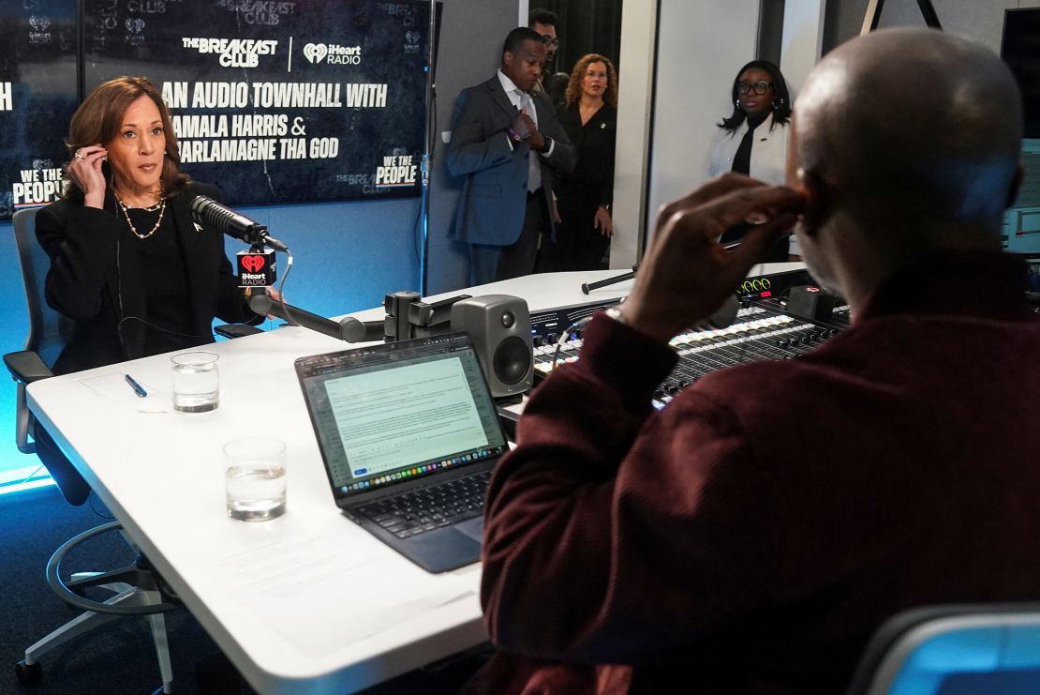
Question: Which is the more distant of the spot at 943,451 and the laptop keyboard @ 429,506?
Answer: I'd go with the laptop keyboard @ 429,506.

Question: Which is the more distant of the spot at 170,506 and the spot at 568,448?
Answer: I'd go with the spot at 170,506.

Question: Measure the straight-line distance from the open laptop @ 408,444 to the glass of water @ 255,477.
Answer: About 0.20 m apart.

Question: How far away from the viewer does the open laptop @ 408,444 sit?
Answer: About 2.09 m from the camera.

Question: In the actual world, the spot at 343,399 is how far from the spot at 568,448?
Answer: My estimate is 0.58 m.

